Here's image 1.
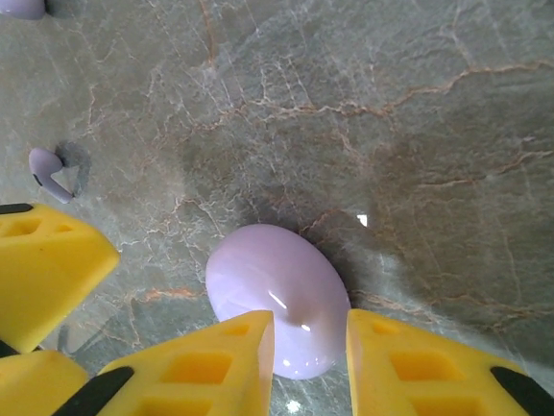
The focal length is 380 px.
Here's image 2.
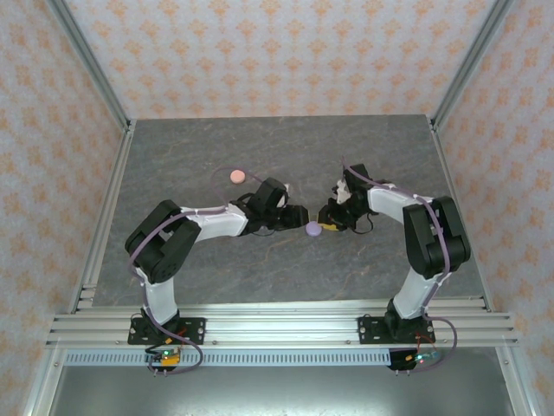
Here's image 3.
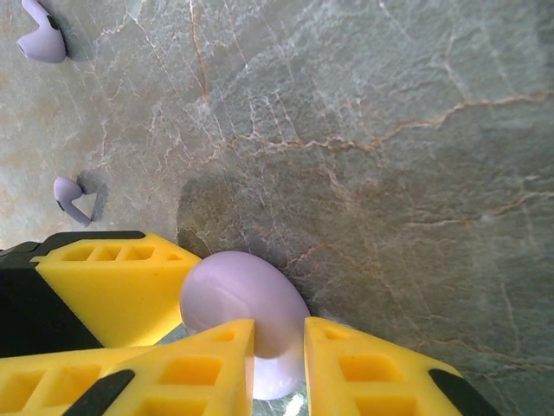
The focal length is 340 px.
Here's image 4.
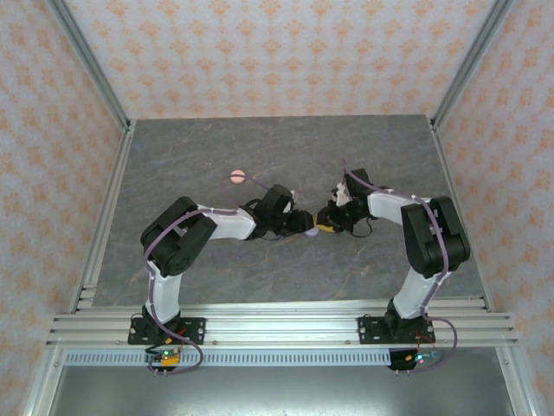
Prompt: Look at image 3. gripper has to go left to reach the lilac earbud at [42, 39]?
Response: yes

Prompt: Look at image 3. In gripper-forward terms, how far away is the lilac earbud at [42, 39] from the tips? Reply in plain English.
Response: It's 0.087 metres.

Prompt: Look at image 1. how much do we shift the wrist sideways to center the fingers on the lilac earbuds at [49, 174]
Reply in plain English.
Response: 0.136 metres to the left, more or less.

